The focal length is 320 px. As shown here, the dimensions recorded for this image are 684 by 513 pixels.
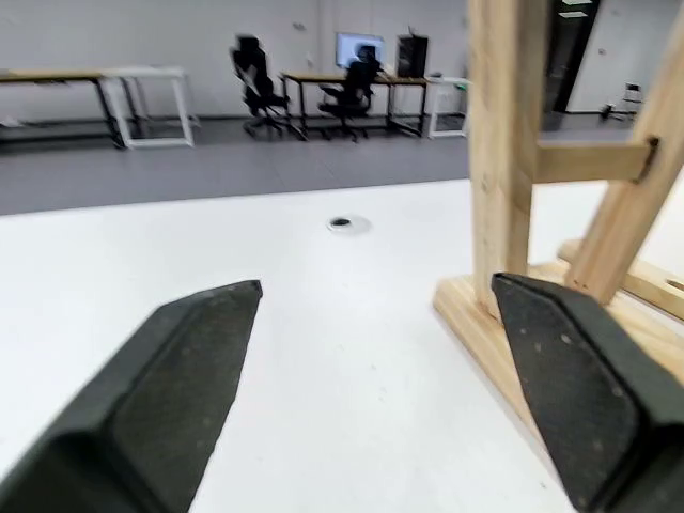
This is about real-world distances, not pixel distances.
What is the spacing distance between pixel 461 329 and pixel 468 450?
0.092 metres

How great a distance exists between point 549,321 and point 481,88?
6.41 inches

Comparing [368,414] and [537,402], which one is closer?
[537,402]

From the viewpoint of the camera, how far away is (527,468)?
0.596ft

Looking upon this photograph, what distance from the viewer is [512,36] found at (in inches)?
5.98

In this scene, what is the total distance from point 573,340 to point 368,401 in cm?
16.8

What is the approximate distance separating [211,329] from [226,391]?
0.017 metres

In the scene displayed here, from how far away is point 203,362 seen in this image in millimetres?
67

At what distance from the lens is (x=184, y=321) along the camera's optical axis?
0.064m

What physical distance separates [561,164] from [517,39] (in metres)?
0.076

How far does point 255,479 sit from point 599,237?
0.284 m

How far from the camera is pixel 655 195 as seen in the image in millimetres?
213

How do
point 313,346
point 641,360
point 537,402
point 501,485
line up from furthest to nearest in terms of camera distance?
point 313,346 → point 501,485 → point 537,402 → point 641,360

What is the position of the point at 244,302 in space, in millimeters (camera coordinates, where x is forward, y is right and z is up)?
(89, -31, -8)

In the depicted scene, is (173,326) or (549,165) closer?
(173,326)

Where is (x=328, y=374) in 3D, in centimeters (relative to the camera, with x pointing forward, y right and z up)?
(22.6, -1.9, -7.1)

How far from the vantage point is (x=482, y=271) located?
23.2cm

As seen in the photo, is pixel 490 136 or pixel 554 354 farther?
pixel 490 136

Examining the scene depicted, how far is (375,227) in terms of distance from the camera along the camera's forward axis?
429 millimetres

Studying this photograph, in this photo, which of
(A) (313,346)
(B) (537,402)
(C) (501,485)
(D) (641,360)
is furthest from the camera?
(A) (313,346)

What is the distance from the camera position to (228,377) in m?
0.078

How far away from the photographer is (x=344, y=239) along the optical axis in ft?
1.296

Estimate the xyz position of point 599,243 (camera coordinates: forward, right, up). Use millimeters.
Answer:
(248, 186, 23)
